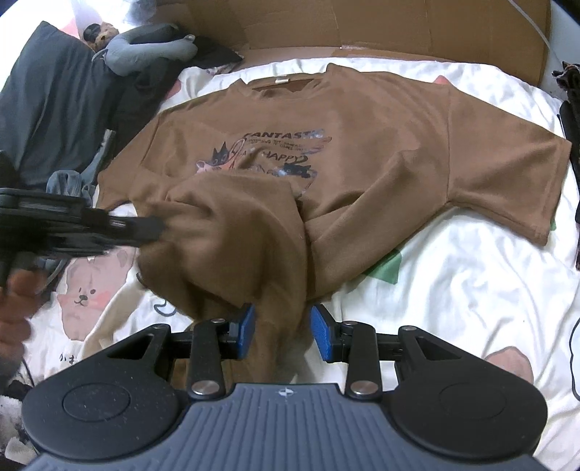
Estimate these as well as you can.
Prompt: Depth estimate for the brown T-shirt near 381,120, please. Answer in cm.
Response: Looks like 31.9 cm.

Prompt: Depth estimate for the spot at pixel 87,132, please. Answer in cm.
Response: Looks like 55.9 cm.

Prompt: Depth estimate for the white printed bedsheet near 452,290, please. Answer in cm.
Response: Looks like 21.6 cm.

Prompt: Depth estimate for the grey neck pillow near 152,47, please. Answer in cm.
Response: Looks like 49.9 cm.

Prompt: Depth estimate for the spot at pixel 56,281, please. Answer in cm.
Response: Looks like 43.9 cm.

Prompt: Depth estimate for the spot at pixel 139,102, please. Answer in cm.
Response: Looks like 50.8 cm.

